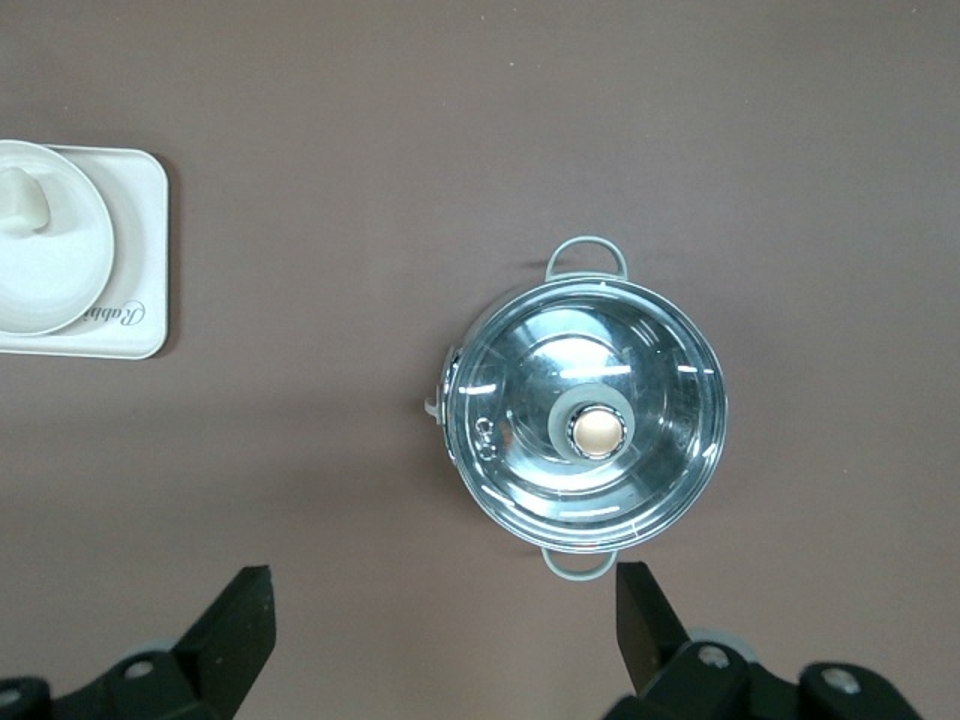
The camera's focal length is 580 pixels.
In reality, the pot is 25 centimeters wide.
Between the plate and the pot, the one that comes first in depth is the pot.
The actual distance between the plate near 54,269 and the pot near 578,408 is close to 57 centimeters.
